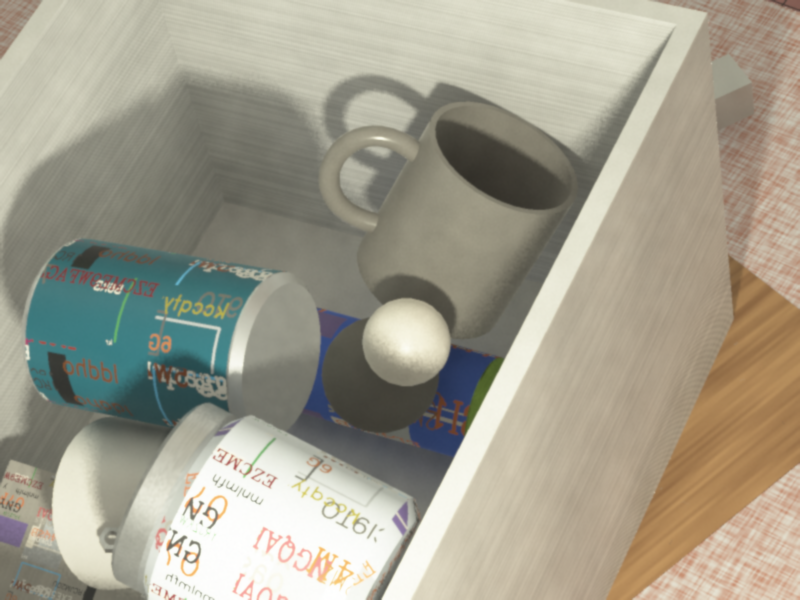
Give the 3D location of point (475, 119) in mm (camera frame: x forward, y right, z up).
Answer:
(1175, 36, 86)

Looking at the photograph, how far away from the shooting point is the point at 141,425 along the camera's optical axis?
107.5 cm

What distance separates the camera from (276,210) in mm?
1335

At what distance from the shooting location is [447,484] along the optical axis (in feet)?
3.110

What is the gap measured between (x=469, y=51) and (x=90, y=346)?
0.794ft

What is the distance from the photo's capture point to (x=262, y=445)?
37.48 inches

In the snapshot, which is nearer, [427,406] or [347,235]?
[427,406]

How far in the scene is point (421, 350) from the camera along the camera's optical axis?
1105mm

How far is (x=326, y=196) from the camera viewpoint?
1.161 metres

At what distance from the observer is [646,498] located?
1183mm

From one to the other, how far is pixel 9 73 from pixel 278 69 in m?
0.159

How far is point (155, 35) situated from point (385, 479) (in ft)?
0.819

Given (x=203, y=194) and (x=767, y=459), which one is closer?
(x=767, y=459)

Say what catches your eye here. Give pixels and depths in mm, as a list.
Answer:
- mug (452,220): 1128 mm
- ball (406,342): 1104 mm

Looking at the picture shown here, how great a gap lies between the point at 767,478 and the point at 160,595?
36.1 cm

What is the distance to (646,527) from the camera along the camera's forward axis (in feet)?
3.879

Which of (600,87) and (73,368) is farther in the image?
(600,87)

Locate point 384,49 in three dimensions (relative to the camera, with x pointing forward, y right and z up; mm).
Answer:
(1183, -7, 120)
